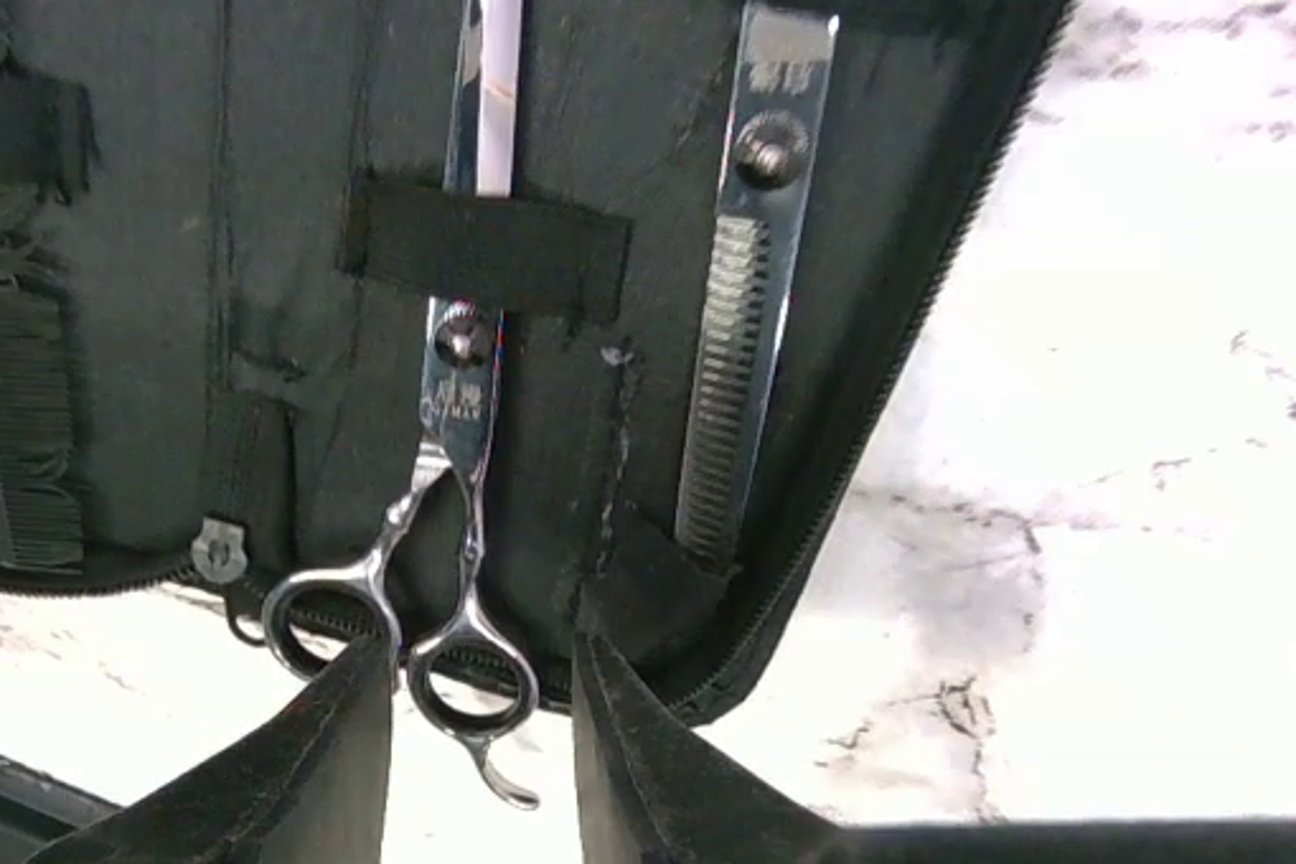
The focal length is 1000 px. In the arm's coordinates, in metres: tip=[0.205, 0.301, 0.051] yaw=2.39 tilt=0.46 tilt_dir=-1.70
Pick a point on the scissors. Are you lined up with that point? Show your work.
Scissors: pixel (466, 334)
Spot straight below the gripper: (531, 558)
Gap right in the picture ≈ -0.009 m
Gap up in the picture ≈ 0.041 m
Picture right, in the arm's axes = (cos(yaw), sin(yaw)) = (cos(2.39), sin(2.39)) = (-0.731, 0.683)
Picture up, in the arm's axes = (-sin(yaw), cos(yaw)) = (-0.683, -0.731)
Move = gap right × picture right + gap up × picture up = -0.009 × (-0.731, 0.683) + 0.041 × (-0.683, -0.731) = (-0.021, -0.036) m
Target = tip + move = (0.205, 0.301) + (-0.021, -0.036) = (0.184, 0.265) m
Length of the move = √((-0.021)² + (-0.036)²) = 0.042 m
Lined up (within 0.02 m)? 0.042 ≥ 0.02, so no
